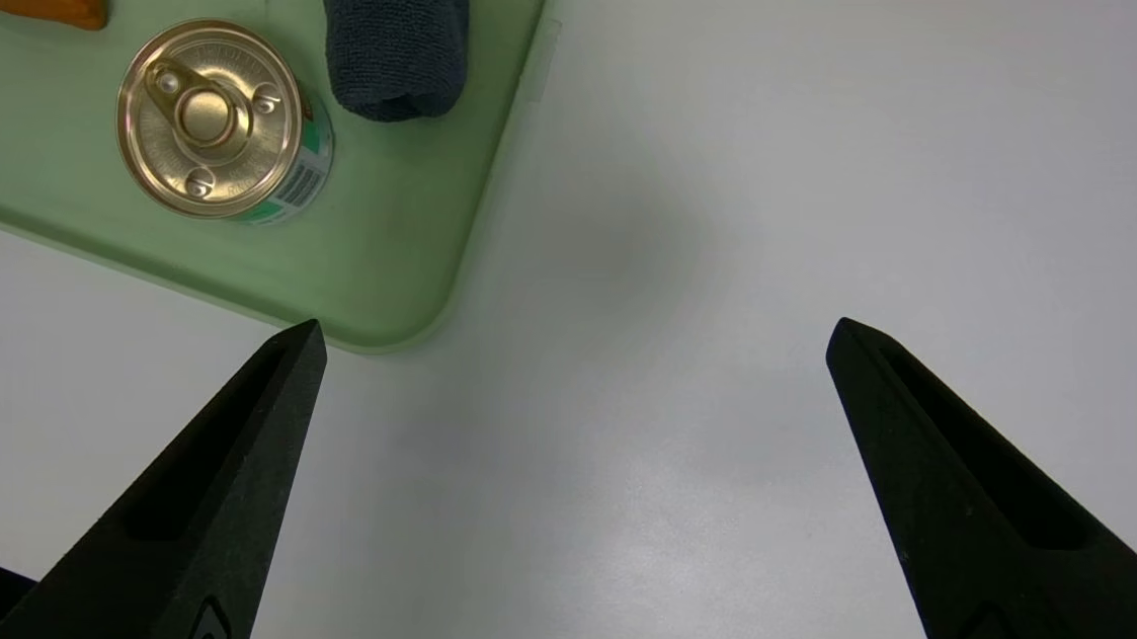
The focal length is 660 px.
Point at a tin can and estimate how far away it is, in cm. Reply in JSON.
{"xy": [222, 123], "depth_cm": 22.0}
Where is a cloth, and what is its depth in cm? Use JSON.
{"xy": [397, 38], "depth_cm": 20.0}
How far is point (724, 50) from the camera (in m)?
0.240
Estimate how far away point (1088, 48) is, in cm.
22.9
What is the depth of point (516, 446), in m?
0.255
